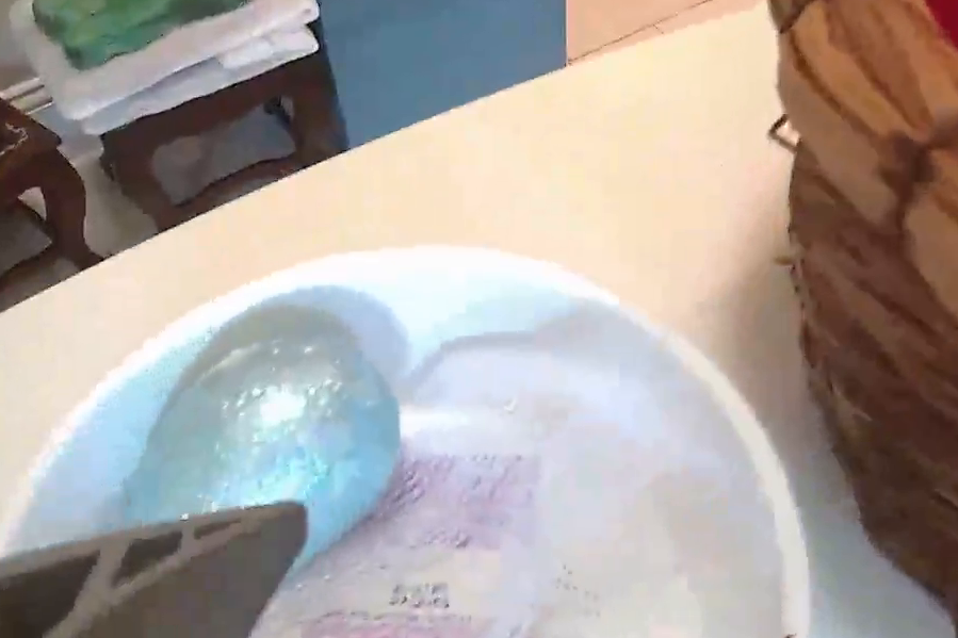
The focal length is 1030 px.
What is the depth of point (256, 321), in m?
0.197
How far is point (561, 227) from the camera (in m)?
0.290
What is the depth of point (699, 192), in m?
0.300
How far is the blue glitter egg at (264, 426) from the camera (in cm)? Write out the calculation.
Physical size ≈ 4.4 cm
Edges: (176, 382), (386, 487)
Size in the image = sqrt((386 - 176)^2 + (487 - 382)^2) = 235 px
Distance from the camera = focal length * physical size / size in the image = 1030 * 4.4 / 235 = 19.3 cm
